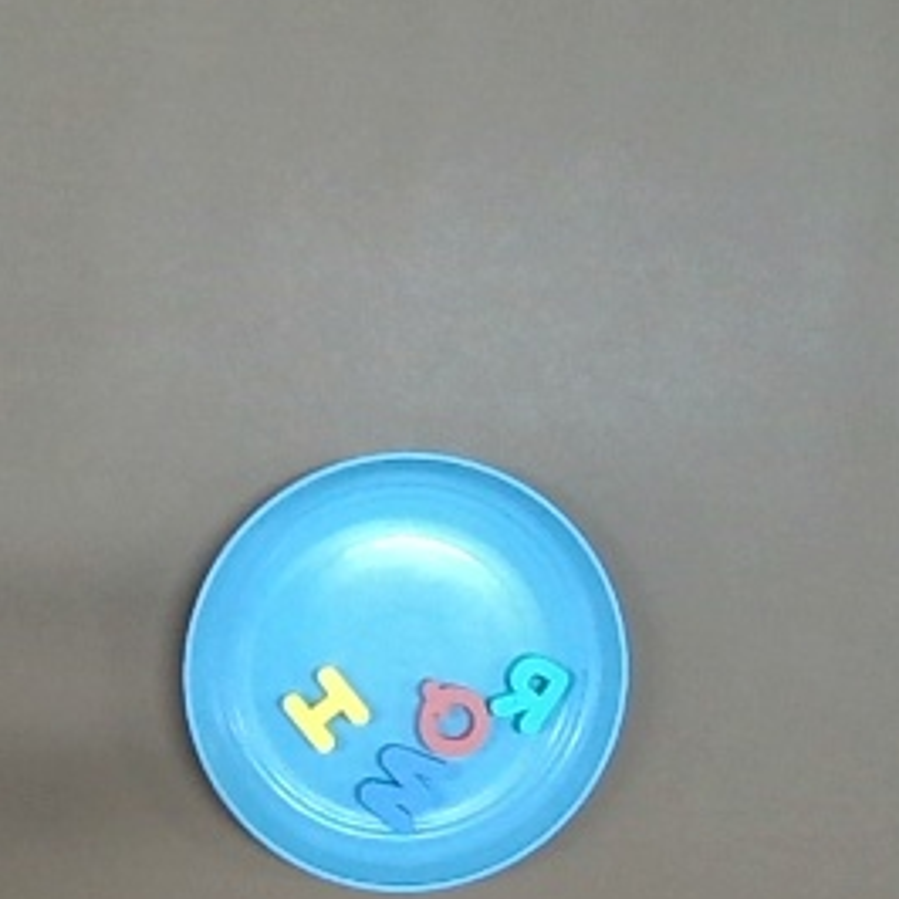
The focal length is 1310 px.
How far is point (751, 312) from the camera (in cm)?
59.0
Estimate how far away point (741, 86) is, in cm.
57.9
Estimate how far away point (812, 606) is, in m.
0.605
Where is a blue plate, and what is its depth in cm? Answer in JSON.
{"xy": [407, 643], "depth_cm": 59.7}
